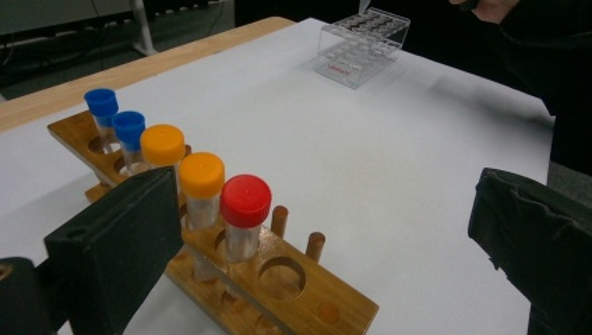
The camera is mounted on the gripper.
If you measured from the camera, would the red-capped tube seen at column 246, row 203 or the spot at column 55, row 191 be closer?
the red-capped tube seen at column 246, row 203
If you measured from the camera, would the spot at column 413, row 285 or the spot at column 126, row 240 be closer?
the spot at column 126, row 240
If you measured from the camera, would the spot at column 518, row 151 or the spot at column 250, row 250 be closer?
the spot at column 250, row 250
